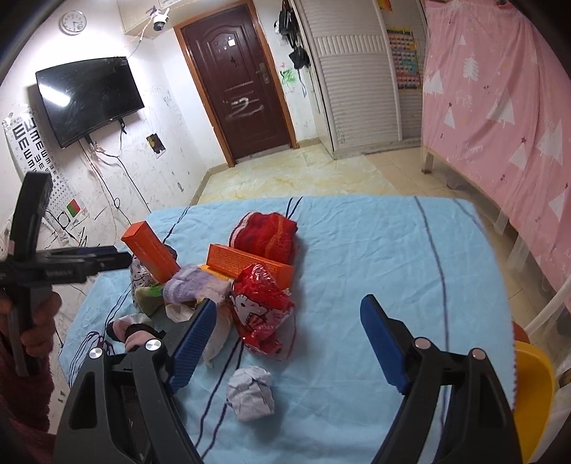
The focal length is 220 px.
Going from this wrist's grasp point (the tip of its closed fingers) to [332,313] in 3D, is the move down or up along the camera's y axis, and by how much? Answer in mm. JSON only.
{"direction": "down", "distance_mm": 20}

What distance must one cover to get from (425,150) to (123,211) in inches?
88.02

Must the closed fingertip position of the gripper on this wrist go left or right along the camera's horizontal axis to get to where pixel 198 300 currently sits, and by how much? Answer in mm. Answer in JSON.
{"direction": "left", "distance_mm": 69}

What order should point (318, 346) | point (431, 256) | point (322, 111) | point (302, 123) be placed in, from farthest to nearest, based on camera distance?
point (302, 123), point (322, 111), point (431, 256), point (318, 346)

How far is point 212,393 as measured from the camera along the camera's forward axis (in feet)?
0.448

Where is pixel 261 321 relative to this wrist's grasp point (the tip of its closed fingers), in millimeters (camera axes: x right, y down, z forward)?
(-20, 21, 26)

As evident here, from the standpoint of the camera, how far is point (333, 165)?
77.58 inches

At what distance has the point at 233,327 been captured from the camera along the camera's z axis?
0.181 m

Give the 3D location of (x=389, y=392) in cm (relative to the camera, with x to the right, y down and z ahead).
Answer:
(7.0, 10.1, 11.1)

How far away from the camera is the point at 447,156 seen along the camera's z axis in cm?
114.6

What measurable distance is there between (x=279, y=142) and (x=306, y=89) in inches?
29.74

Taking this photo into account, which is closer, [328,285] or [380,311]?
[380,311]

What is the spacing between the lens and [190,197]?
2.051 m

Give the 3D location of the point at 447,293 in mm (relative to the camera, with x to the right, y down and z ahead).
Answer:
(137, 43, 146)

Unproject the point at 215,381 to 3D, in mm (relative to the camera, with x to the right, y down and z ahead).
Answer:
(-57, 111, 145)

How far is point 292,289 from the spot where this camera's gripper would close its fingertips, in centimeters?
6.8

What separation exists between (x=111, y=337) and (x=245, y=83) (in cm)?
262.8

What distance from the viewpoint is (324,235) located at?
0.235 metres

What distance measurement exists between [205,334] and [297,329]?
0.092 meters

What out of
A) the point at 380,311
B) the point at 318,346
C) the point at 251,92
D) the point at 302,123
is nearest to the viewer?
the point at 380,311

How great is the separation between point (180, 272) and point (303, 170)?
2.000 m

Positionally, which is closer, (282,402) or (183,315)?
(282,402)

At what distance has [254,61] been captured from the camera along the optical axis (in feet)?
5.822

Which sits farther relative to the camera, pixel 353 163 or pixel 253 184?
pixel 253 184

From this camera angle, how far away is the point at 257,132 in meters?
2.382

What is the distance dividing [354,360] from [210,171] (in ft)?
9.456

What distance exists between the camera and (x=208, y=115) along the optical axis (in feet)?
6.960
